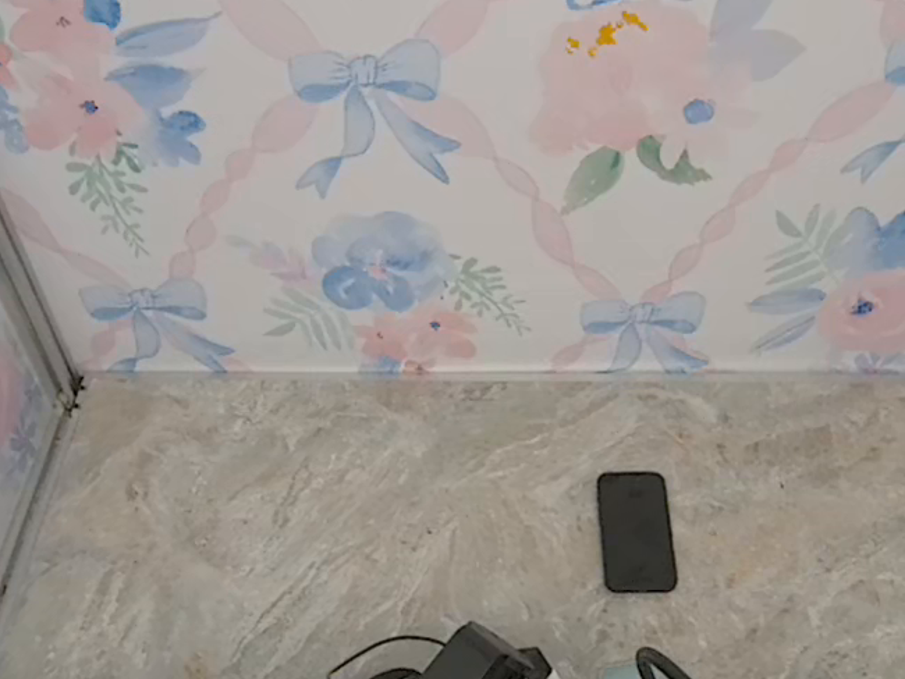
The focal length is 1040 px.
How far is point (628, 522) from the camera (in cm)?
110.7
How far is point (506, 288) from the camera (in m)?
1.177
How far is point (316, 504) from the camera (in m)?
1.118
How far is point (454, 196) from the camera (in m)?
1.077
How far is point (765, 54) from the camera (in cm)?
96.3
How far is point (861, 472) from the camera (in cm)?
115.7
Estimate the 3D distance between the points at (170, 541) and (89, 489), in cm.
12.5
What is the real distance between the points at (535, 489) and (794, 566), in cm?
28.4
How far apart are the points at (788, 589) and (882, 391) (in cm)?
32.5
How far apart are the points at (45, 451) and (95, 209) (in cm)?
30.8
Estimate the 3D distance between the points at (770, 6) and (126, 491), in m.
0.809
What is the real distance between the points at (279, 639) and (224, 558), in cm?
11.7
